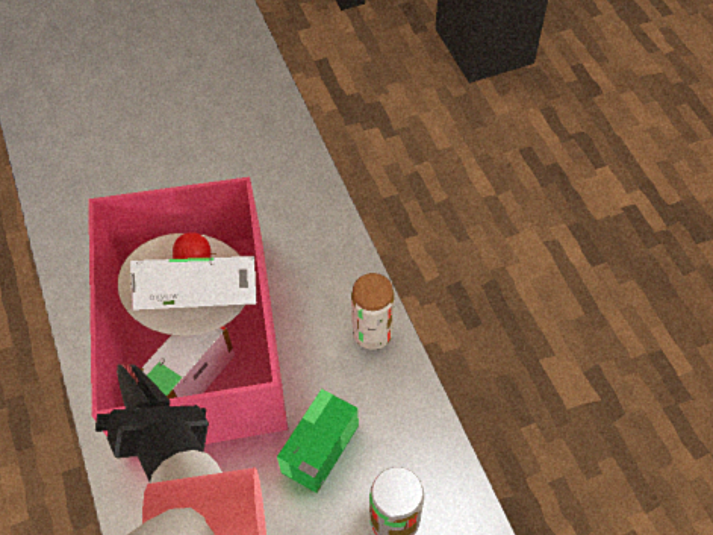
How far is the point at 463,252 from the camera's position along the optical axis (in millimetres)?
2295

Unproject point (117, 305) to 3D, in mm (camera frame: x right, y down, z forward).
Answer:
(-402, 64, 1463)

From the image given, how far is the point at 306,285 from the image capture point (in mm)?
1510

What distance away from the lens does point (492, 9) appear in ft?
7.862

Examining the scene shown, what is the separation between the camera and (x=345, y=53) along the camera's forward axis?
8.835 ft

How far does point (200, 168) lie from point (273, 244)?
0.227m

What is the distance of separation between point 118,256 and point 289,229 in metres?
0.305

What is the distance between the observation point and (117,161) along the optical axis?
166.4 cm

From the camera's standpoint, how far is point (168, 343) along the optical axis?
1341mm

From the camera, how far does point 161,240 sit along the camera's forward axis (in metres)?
1.420

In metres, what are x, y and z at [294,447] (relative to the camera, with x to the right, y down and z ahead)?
(-0.092, 0.267, 1.272)

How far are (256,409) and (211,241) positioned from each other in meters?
0.310

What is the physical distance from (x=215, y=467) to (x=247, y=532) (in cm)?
9.6

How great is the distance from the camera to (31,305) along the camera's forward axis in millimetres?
2230

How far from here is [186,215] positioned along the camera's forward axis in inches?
58.03

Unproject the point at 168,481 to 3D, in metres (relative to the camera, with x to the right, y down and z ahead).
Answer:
(-0.167, 0.191, 0.769)
